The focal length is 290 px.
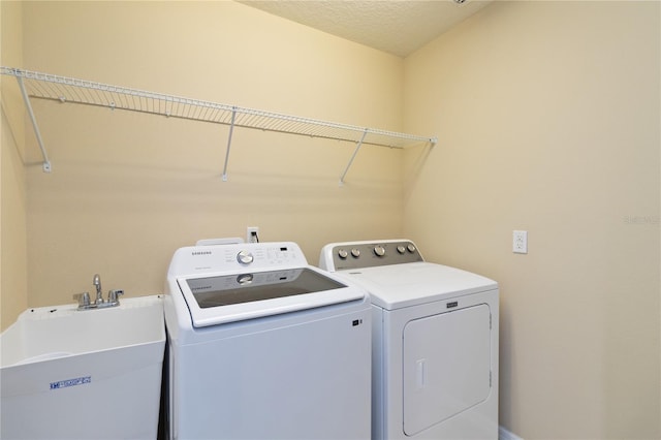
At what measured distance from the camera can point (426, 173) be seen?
2158 mm

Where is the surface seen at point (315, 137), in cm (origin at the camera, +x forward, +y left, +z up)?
(202, 10, 57)

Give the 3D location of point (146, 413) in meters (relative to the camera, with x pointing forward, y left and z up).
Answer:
(1.10, 0.70, -0.74)

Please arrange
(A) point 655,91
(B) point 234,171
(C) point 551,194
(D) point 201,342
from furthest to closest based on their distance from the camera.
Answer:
(B) point 234,171, (C) point 551,194, (A) point 655,91, (D) point 201,342

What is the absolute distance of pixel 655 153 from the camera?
1143mm

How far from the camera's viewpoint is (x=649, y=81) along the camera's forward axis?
116 centimetres

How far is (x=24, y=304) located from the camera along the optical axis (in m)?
1.28

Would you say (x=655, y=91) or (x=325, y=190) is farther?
(x=325, y=190)

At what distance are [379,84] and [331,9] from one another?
2.20ft

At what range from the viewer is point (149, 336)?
143 cm

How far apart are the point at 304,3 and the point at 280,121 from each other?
706 mm

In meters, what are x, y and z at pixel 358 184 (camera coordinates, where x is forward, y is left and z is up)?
(2.21, -0.22, 0.27)

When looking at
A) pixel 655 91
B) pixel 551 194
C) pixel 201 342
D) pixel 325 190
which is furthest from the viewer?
pixel 325 190

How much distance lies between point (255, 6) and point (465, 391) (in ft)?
8.11

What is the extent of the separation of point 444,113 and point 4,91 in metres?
2.27

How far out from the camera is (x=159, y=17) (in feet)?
5.09

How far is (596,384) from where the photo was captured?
1.31 metres

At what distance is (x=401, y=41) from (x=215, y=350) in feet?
7.55

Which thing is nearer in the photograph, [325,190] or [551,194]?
[551,194]

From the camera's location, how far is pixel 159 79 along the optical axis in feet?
5.11

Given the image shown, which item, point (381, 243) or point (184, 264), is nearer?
point (184, 264)

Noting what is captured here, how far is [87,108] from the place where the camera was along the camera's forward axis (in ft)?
4.63

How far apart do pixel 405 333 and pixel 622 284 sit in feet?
3.11
